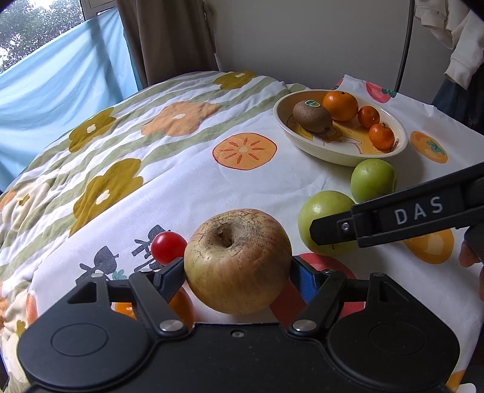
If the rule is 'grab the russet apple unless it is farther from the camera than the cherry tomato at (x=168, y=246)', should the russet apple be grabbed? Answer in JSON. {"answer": "yes"}
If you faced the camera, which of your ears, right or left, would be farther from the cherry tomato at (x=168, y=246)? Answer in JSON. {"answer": "left"}
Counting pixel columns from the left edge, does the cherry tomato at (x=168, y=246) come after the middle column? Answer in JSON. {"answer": "no"}
